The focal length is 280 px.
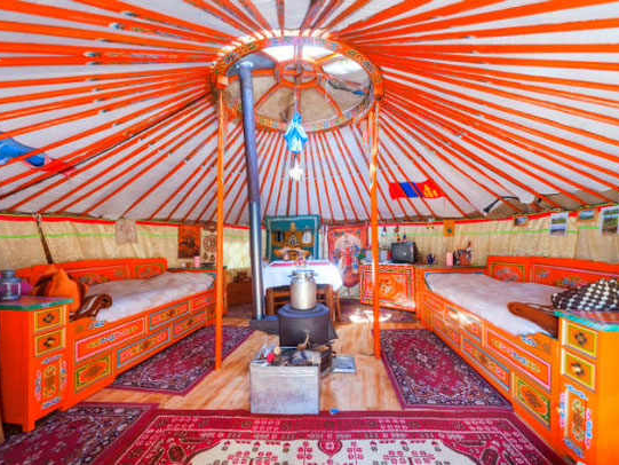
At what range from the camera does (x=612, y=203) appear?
3368 millimetres

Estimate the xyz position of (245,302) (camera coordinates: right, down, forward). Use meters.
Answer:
(-1.48, 1.62, 6.52)

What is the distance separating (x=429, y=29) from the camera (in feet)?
6.45

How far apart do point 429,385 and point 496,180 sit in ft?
9.95

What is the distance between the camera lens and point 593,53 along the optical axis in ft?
5.98

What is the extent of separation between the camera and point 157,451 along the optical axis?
195 cm

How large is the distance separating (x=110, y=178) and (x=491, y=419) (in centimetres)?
503

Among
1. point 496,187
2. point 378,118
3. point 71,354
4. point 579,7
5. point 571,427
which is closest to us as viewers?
point 579,7

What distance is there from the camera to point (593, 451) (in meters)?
1.70

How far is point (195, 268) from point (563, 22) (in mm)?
5711

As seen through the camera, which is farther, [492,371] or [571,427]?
[492,371]

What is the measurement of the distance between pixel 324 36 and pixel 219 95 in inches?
52.5

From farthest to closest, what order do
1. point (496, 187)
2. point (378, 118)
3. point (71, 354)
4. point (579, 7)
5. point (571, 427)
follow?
1. point (496, 187)
2. point (378, 118)
3. point (71, 354)
4. point (571, 427)
5. point (579, 7)

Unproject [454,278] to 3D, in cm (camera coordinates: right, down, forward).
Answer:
(233, 74, 456)

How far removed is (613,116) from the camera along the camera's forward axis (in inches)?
90.7

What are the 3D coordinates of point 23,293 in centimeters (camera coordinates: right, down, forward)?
(-273, 58, 267)

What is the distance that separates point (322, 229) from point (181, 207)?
3.39 metres

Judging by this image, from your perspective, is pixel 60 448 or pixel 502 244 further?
pixel 502 244

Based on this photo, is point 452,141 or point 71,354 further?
point 452,141

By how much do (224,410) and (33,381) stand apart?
146cm

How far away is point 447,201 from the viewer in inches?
214

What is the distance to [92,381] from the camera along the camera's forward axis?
2670 mm

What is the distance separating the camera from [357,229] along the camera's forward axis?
7064 mm
